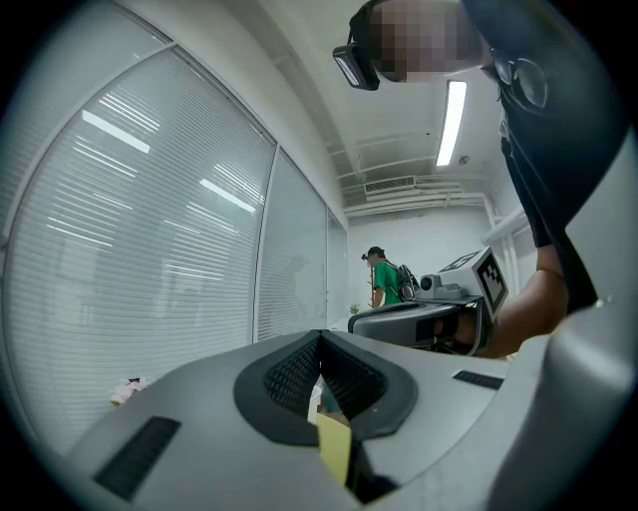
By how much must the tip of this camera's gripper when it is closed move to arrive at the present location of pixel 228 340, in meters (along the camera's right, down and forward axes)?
(-0.467, 0.378, 0.533)

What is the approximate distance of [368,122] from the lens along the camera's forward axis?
170.9 cm

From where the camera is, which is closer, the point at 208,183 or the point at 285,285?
the point at 208,183

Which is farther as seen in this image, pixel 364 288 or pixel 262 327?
pixel 364 288

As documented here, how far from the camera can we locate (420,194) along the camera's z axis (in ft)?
7.63

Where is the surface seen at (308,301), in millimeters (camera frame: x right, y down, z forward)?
(-97, 428, 1379)

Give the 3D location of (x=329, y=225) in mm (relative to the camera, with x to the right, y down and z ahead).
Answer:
(151, -446, 2096)

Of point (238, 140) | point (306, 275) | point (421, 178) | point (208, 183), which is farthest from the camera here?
point (421, 178)

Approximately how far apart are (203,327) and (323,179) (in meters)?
2.13

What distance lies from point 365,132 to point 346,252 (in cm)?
207.1

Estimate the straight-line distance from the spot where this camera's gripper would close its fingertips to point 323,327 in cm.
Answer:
166.9

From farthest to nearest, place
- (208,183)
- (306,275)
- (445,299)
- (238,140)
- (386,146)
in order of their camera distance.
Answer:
1. (386,146)
2. (306,275)
3. (238,140)
4. (208,183)
5. (445,299)

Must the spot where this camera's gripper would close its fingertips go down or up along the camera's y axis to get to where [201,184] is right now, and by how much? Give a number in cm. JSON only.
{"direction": "up", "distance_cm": 40.4}

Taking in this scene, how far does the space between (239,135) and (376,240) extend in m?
2.84

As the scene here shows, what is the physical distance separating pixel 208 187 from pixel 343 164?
8.656ft

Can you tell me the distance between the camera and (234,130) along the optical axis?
72.9cm

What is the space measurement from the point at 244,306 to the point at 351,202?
2.94 m

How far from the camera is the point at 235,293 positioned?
0.73 meters

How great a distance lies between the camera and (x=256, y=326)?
78.2cm

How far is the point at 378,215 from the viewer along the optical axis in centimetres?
310.8

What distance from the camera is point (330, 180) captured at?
2.31m

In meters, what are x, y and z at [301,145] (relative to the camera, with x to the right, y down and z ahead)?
(-0.199, -1.290, 1.505)

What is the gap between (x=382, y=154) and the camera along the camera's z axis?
2227 millimetres

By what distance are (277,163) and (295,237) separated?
650 millimetres

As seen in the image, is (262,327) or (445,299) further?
(262,327)

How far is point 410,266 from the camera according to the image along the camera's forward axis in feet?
8.67

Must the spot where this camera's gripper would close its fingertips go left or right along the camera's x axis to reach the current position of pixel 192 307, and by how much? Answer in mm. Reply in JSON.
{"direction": "left", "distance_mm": 547}
